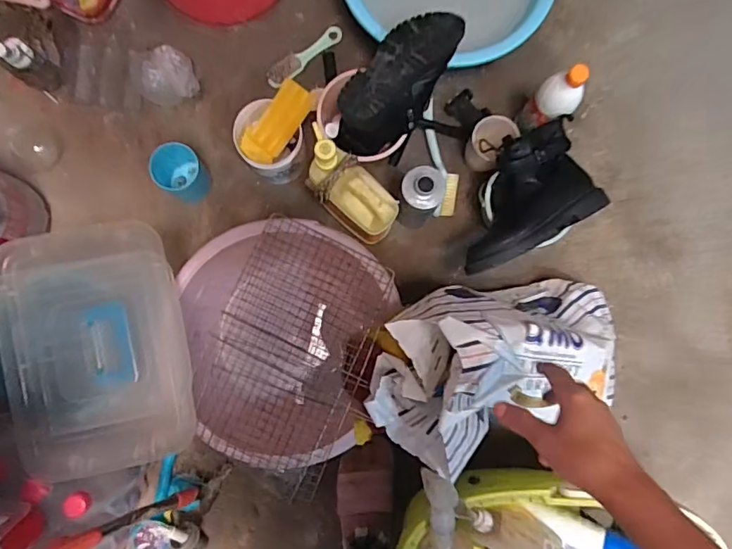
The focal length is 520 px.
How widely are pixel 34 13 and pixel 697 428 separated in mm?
1397

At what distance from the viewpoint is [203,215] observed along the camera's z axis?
3.168 feet

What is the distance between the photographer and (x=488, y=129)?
0.85 m

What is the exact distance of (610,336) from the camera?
81.1 centimetres

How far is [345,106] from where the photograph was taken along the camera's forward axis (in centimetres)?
79.1

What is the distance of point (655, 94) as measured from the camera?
3.386ft

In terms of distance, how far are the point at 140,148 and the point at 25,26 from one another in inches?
10.27

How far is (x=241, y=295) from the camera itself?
78.4 centimetres

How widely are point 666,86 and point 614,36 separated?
0.482 ft

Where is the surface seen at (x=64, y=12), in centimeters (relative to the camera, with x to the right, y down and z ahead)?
(-54.1, -47.0, 93.4)

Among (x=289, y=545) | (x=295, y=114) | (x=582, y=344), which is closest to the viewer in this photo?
(x=582, y=344)

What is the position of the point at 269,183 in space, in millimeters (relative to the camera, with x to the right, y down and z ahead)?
(-174, -163, 934)

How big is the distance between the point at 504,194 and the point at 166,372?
0.57m

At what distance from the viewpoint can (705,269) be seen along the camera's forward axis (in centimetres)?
99.4

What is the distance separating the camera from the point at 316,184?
0.78 m

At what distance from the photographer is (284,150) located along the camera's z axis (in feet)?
2.80

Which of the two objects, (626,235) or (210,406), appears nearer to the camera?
(210,406)

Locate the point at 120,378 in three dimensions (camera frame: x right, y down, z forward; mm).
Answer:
(-336, 142, 712)

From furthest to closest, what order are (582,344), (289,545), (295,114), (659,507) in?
(289,545)
(295,114)
(582,344)
(659,507)

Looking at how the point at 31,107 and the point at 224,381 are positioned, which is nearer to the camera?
the point at 224,381

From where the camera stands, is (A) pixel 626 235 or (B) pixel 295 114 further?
(A) pixel 626 235

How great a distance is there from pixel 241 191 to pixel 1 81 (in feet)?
1.53

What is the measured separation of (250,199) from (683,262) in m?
0.83
